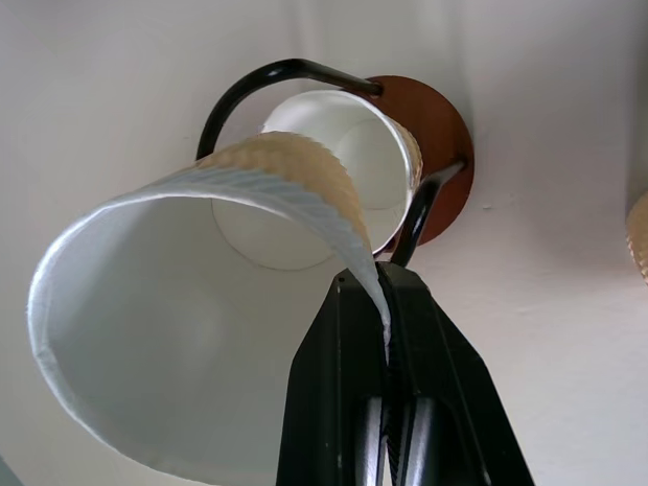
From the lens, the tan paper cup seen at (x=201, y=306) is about 0.130 metres away.
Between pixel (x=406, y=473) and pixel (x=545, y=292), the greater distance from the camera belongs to pixel (x=545, y=292).
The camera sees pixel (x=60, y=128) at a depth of 0.350 metres.
